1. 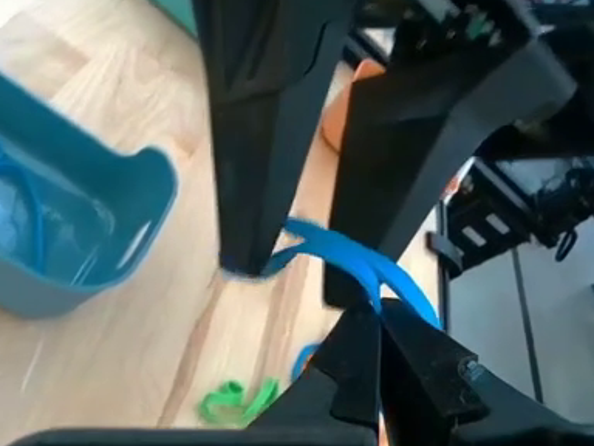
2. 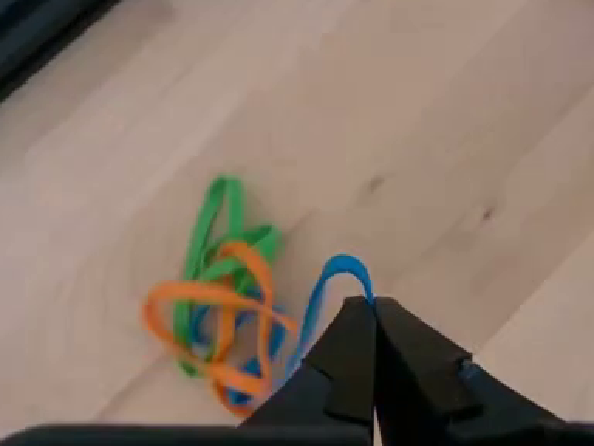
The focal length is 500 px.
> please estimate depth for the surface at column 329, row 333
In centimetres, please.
8.6 cm.
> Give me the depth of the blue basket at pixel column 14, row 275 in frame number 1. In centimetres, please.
20.7 cm.
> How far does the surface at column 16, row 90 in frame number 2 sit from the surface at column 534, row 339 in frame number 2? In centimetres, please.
23.7 cm.
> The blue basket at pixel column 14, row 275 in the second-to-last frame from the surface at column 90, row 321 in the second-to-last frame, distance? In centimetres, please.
7.0 cm.
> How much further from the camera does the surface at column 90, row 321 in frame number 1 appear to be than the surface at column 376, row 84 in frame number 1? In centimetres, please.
12.2 cm.
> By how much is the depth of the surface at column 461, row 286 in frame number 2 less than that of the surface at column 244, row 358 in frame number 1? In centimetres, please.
10.7 cm.
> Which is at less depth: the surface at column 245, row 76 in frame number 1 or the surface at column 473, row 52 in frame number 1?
The surface at column 245, row 76 in frame number 1.
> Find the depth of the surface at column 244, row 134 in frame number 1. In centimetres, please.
10.0 cm.
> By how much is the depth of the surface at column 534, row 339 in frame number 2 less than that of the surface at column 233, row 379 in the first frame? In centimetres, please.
9.4 cm.
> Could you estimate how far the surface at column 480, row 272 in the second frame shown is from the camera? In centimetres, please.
21.1 cm.
